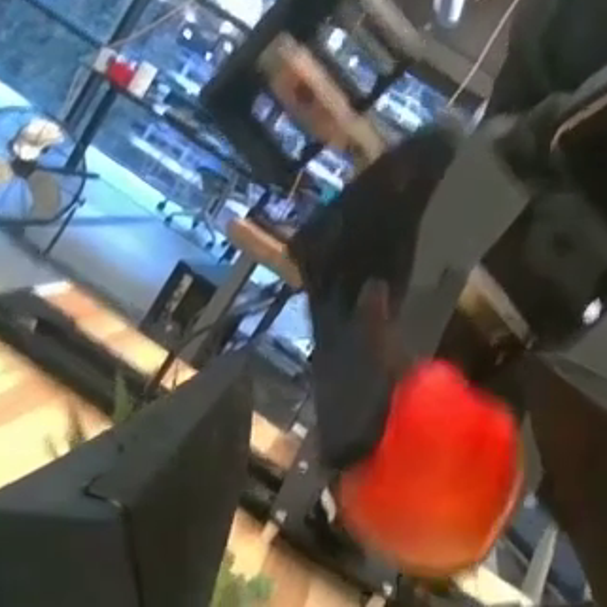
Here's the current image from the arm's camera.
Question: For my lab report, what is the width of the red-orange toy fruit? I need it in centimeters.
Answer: roughly 2.2cm

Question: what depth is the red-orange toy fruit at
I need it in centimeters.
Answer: About 8.8cm from the camera.

